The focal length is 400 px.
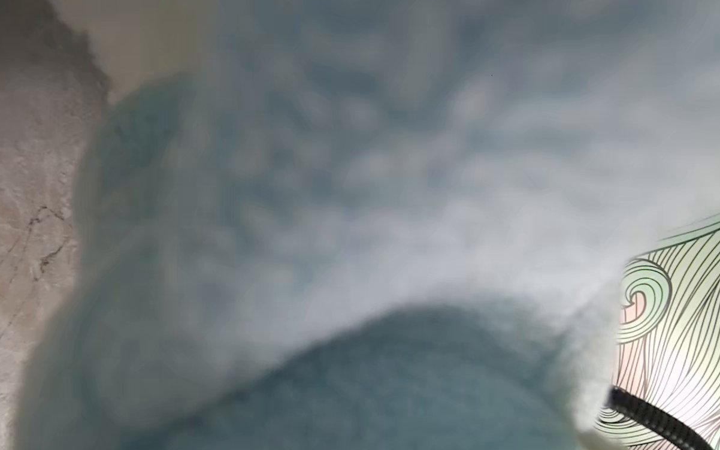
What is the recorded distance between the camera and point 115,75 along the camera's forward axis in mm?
204

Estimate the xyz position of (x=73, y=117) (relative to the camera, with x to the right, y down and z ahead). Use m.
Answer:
(-0.121, -0.041, 0.187)

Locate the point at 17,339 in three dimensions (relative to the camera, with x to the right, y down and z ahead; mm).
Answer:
(-145, 46, 174)

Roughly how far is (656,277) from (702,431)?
1.039ft

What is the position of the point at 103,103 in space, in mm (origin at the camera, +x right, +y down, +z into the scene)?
(-116, -50, 201)

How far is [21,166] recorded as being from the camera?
0.168 metres

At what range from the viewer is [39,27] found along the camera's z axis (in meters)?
0.169

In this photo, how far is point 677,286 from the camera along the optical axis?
0.608 meters

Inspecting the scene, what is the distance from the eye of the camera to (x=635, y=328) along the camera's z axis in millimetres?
644

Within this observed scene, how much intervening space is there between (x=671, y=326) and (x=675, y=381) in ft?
0.355

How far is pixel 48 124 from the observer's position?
0.177 metres

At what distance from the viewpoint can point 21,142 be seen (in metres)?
0.168

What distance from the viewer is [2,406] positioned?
0.171m

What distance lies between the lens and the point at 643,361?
25.83 inches
